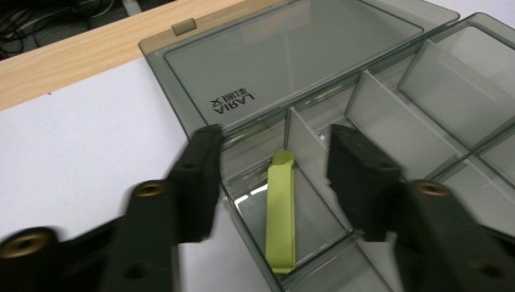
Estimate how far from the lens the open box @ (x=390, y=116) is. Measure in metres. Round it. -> In this image, the depth of the open box @ (x=390, y=116) is roughly 0.14 metres.
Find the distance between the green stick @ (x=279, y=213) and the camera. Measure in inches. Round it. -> The distance between the lens and the green stick @ (x=279, y=213) is 5 inches.
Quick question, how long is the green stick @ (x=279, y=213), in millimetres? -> Taking its longest dimension, the green stick @ (x=279, y=213) measures about 67 millimetres.
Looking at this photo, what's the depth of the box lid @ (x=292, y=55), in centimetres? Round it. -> Looking through the camera, the box lid @ (x=292, y=55) is about 20 centimetres away.
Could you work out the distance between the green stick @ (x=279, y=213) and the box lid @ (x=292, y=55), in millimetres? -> From the green stick @ (x=279, y=213) to the box lid @ (x=292, y=55) it is 125 millimetres.
